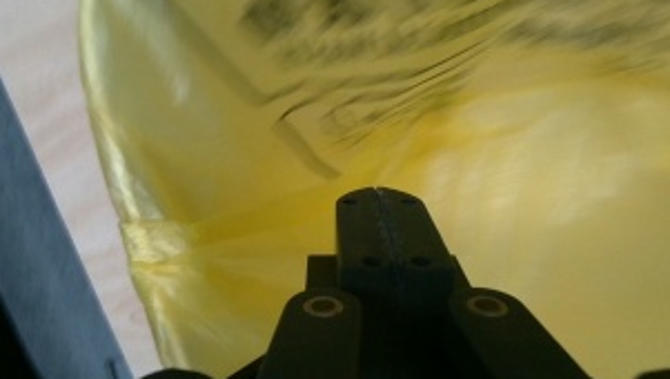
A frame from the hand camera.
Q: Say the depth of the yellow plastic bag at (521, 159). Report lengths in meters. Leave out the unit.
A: 0.216
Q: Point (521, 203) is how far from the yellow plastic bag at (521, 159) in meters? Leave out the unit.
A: 0.020
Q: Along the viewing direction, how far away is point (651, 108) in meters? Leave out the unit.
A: 0.195
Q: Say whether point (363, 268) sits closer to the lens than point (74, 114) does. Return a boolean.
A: true
